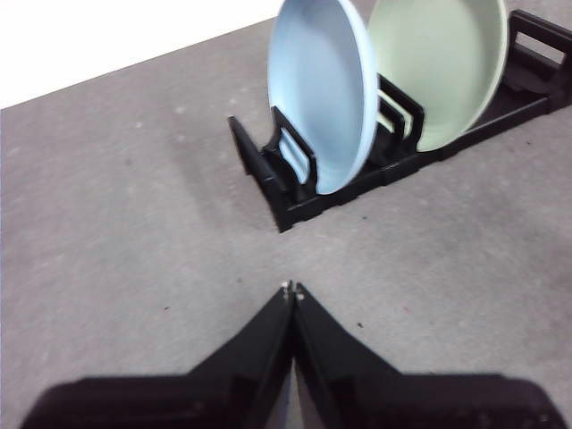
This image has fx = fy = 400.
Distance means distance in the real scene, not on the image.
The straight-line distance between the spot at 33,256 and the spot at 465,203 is 19.2 in.
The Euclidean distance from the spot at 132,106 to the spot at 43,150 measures 5.8 in.
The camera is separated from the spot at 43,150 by 24.1 in.
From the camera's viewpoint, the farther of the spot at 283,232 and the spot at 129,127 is the spot at 129,127.
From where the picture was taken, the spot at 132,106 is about 25.9 in away.
